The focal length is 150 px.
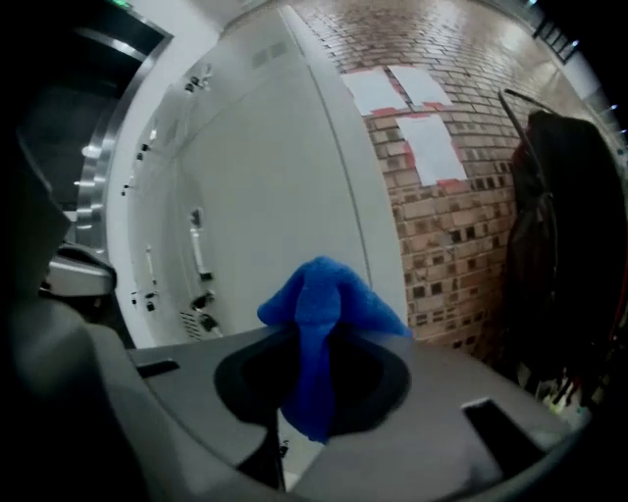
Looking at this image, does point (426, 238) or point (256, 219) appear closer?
point (256, 219)

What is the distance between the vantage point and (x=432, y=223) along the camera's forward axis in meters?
0.46

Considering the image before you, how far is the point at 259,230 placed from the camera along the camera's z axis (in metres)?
0.16

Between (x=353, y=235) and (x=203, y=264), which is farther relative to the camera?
(x=203, y=264)

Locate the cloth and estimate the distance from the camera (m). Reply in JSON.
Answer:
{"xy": [319, 294], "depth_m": 0.094}

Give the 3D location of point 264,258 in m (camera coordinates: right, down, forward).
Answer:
(-0.057, 0.011, 0.164)

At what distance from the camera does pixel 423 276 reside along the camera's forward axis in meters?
0.48

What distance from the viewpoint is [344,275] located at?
3.84 inches

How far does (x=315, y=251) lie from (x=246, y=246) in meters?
0.09

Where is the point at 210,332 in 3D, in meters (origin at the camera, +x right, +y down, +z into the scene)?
(-0.190, 0.155, 0.217)

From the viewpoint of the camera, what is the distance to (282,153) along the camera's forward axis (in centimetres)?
14.5

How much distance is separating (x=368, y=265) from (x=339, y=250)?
0.101ft

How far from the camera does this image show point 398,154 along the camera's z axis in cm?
46.2

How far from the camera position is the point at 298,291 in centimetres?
10.2

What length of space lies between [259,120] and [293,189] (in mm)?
116

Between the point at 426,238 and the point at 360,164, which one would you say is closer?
the point at 360,164

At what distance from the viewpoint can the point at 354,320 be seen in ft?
0.32

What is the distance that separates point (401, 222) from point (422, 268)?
19.1cm

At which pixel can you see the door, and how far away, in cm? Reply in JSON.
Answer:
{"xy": [265, 196], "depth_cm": 15.6}
